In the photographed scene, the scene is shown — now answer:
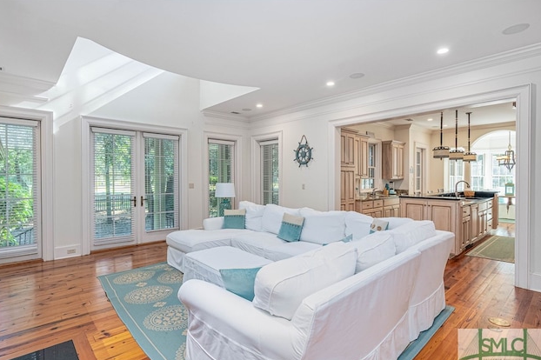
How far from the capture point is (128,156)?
5329 millimetres

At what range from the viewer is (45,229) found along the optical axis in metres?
4.41

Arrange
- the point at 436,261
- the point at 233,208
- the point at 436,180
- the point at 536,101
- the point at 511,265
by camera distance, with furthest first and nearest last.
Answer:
the point at 436,180, the point at 233,208, the point at 511,265, the point at 536,101, the point at 436,261

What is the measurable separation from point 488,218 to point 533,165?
3.63 metres

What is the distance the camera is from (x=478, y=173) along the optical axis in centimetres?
961

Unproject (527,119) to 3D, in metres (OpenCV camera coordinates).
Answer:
(2.88, -0.68, 3.20)

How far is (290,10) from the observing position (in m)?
2.46

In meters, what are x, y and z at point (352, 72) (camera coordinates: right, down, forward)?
(1.14, -1.48, 3.93)

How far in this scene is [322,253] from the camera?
1.72 meters

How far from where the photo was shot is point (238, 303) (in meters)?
1.56

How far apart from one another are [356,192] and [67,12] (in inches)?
222

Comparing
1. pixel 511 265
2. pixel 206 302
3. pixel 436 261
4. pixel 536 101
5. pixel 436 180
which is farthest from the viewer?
pixel 436 180

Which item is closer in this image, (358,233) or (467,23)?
(467,23)

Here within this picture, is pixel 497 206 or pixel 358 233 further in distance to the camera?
pixel 497 206

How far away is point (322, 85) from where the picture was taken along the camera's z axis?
14.7ft

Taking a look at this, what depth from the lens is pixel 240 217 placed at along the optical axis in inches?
184

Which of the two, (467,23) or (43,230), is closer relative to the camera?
(467,23)

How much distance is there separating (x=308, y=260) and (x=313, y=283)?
0.15 m

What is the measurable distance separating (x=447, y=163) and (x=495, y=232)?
2924mm

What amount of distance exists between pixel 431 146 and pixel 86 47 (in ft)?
30.2

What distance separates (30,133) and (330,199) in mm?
5019

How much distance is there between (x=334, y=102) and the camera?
5086mm

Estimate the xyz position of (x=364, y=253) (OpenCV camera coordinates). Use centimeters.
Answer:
(61, 48, 185)
